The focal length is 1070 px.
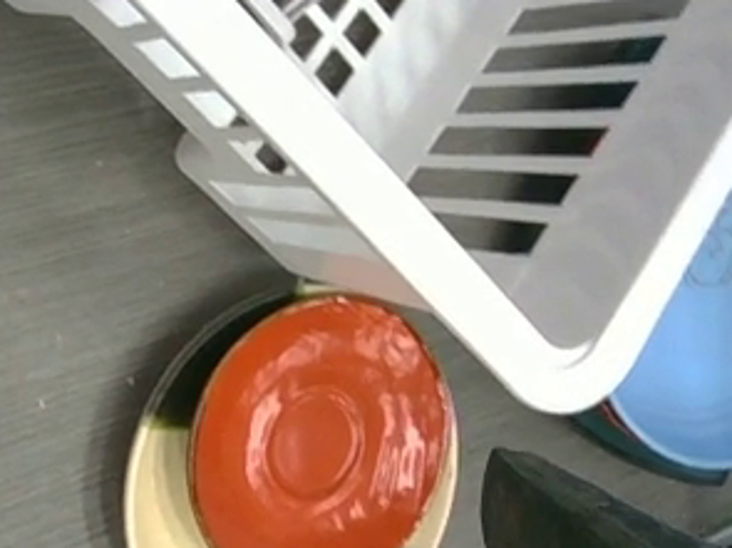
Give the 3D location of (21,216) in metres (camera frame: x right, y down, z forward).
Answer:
(-0.116, -0.019, 0.350)

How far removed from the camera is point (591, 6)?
43.7 centimetres

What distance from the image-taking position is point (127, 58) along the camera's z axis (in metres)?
0.308

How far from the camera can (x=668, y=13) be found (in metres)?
0.407

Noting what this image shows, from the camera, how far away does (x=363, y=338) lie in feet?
1.360

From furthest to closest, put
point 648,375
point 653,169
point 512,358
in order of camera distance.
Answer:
point 648,375
point 653,169
point 512,358

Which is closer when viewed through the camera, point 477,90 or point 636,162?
point 636,162

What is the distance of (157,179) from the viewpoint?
381 millimetres

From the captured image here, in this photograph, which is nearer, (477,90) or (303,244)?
(303,244)

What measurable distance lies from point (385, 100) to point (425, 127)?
0.062 ft

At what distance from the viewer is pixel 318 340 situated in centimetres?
40.3

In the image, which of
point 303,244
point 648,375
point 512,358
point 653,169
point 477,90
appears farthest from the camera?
point 648,375

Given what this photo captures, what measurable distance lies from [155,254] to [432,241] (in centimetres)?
14.4

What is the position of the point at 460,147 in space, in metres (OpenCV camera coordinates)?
(0.034, -0.048, 0.427)

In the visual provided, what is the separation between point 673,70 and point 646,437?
7.14 inches

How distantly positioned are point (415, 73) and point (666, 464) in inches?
8.82

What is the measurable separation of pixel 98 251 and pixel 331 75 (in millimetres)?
116

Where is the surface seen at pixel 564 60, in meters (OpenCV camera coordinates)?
(0.073, -0.081, 0.431)

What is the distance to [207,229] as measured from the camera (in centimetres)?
39.5

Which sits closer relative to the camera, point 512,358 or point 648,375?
point 512,358

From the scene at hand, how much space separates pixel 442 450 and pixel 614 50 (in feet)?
0.546

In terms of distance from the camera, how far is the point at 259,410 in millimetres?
391

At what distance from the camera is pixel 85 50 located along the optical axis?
36.1cm
